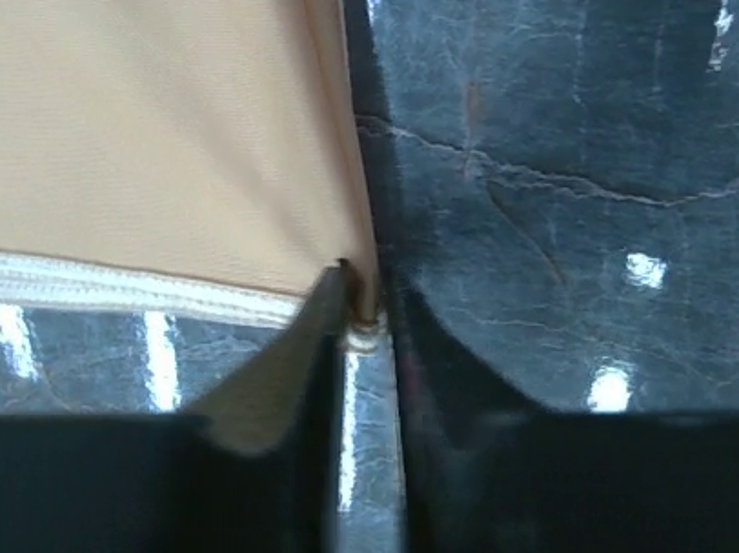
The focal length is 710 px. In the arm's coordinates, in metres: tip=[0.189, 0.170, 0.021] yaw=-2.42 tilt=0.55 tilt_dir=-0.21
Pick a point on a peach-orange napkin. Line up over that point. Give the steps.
Peach-orange napkin: at (51, 20)
Spot straight below the gripper: (382, 259)
Gap right in the image ≈ -0.075 m
Gap up in the image ≈ 0.048 m
Image right, in the arm's axes = (cos(yaw), sin(yaw)) = (cos(-2.42), sin(-2.42)) = (-0.751, -0.661)
Image up, in the arm's axes = (-sin(yaw), cos(yaw)) = (0.661, -0.751)
Move = gap right · image right + gap up · image up = -0.075 · (-0.751, -0.661) + 0.048 · (0.661, -0.751) = (0.088, 0.014) m
Goal = tip + move = (0.189, 0.170) + (0.088, 0.014) = (0.277, 0.184) m
Distance to move = √(0.088² + 0.014²) = 0.089 m
Already lined up (within 0.02 m)? 0.089 ≥ 0.02, so no
